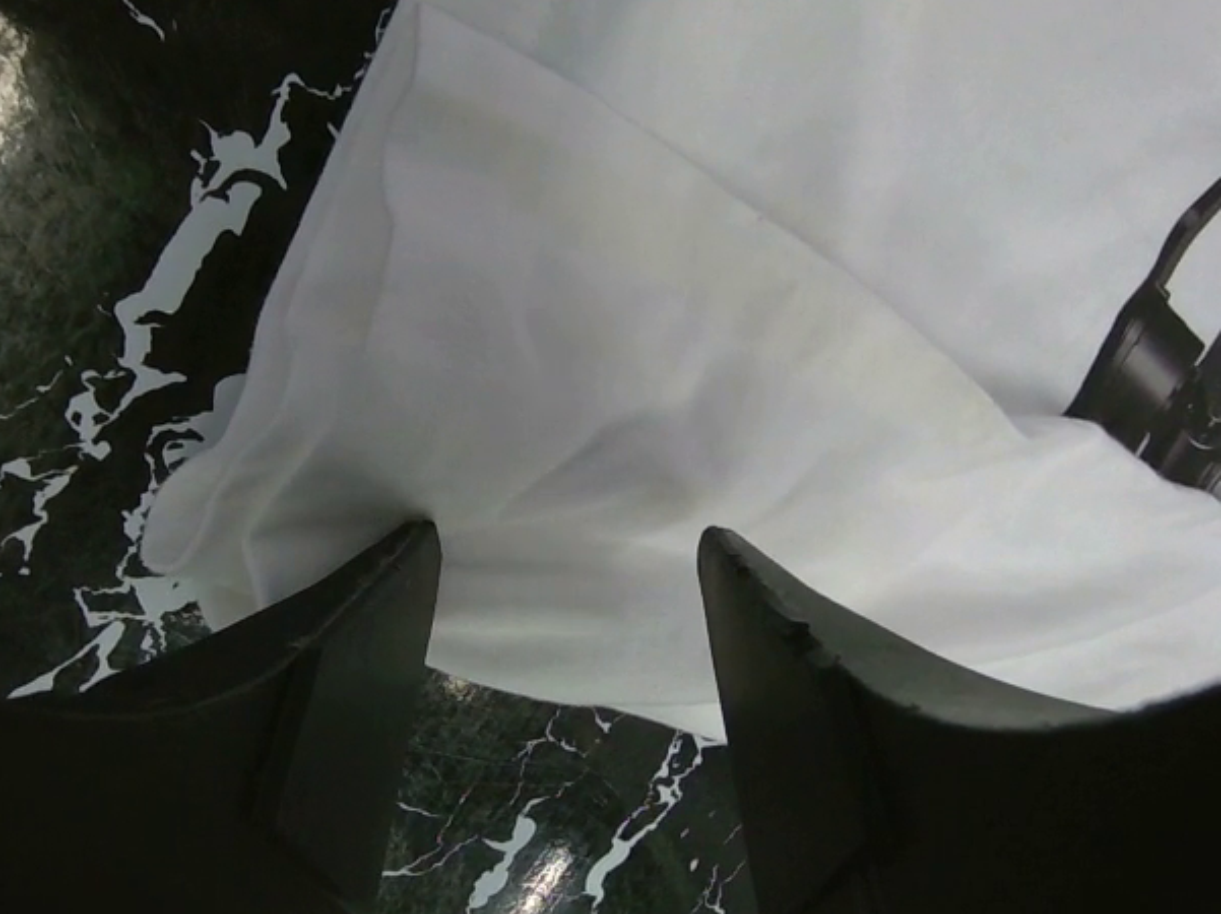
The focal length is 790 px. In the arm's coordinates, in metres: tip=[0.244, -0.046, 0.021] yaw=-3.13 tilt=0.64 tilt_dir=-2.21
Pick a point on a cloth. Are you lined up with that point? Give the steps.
Cloth: at (758, 246)
Spot straight below the gripper: (543, 528)
Gap right in the image ~ 0.042 m
Gap up in the image ~ 0.054 m
Image right, in the arm's axes = (cos(yaw), sin(yaw)) = (cos(-3.13), sin(-3.13)) = (-1.000, -0.012)
Image up, in the arm's axes = (-sin(yaw), cos(yaw)) = (0.012, -1.000)
Move = gap right * image right + gap up * image up = 0.042 * (-1.000, -0.012) + 0.054 * (0.012, -1.000) = (-0.041, -0.055) m
Target = tip + move = (0.244, -0.046) + (-0.041, -0.055) = (0.203, -0.101) m
Distance to move = sqrt((-0.041)**2 + (-0.055)**2) = 0.069 m
Lined up (within 0.02 m)? 0.069 >= 0.02, so no
